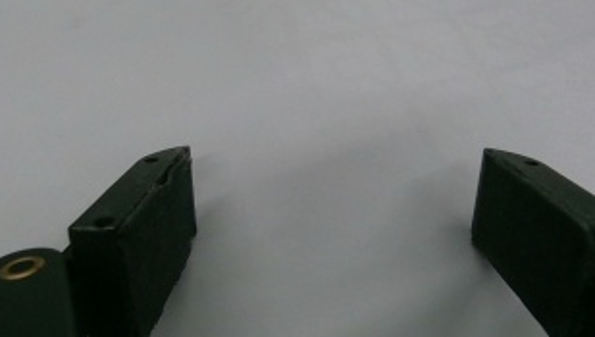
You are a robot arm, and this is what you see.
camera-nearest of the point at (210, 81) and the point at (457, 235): The point at (457, 235)
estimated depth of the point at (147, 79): 7.4 inches
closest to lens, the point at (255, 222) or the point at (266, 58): The point at (255, 222)
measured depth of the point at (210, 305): 5.6 inches
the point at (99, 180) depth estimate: 6.4 inches
